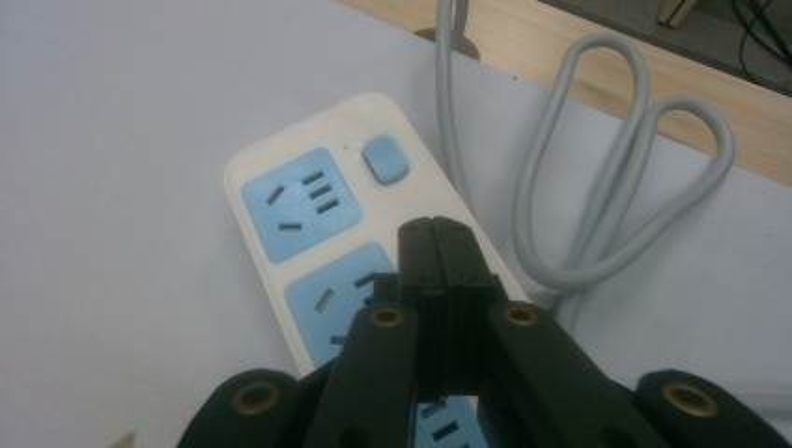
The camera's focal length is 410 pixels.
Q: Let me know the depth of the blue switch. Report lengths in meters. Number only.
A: 0.144
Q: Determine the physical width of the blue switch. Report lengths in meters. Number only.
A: 0.013
